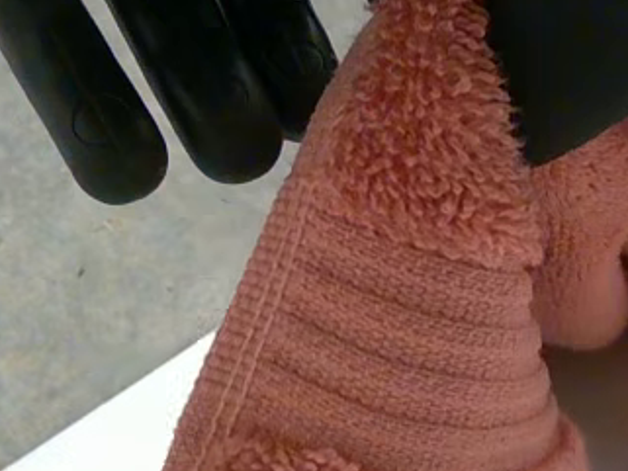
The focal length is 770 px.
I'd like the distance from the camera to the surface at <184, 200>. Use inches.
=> Approx. 25.2 in
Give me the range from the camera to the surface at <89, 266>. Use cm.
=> Approx. 61.6 cm
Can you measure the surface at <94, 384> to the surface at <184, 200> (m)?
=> Approx. 0.164 m
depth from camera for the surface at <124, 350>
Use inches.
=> Approx. 24.8 in
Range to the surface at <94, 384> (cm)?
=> Approx. 62.4 cm
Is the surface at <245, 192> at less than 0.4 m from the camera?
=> No
